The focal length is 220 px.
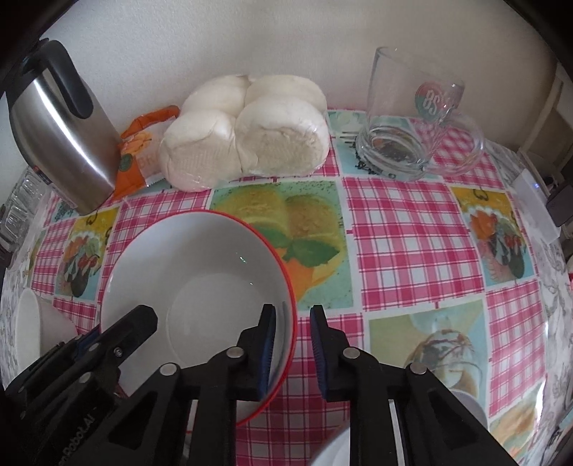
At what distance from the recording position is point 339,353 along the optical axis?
7.7 cm

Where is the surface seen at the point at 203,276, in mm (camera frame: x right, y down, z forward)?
(-61, 17, 146)

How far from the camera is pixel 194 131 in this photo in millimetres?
136

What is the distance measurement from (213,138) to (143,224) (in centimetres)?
11.6

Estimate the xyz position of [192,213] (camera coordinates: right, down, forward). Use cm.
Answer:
(-5.4, -2.1, 11.2)

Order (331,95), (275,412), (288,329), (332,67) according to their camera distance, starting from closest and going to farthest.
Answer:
(288,329) < (275,412) < (332,67) < (331,95)

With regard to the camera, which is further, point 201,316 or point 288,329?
point 201,316

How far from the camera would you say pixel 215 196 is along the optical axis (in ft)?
0.625

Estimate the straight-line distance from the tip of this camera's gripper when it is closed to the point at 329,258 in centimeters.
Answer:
5.3

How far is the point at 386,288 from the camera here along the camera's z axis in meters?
0.149

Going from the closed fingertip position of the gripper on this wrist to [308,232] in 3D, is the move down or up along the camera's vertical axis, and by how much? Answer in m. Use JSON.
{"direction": "up", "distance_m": 0.052}

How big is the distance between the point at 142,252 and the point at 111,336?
0.055 meters

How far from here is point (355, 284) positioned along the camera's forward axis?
0.498ft

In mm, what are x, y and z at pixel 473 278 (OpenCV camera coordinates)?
(162, 23, 144)

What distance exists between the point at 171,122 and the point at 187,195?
4.58 inches

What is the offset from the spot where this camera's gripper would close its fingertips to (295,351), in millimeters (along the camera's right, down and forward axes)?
(3, 29, 8)

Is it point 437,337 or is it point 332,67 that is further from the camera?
point 332,67

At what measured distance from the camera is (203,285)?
145 millimetres

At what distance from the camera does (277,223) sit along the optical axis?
6.89 inches

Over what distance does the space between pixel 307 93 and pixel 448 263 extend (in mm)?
189

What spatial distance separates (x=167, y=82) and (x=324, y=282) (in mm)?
348

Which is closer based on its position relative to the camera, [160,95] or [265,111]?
[265,111]

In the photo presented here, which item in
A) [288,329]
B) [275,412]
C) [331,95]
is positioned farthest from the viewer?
[331,95]

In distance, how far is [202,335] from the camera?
0.448 ft

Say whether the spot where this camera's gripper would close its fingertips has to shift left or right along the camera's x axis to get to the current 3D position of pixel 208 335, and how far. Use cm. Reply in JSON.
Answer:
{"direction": "left", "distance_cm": 5.7}

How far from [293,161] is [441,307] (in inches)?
6.59

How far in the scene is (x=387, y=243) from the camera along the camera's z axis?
0.532 feet
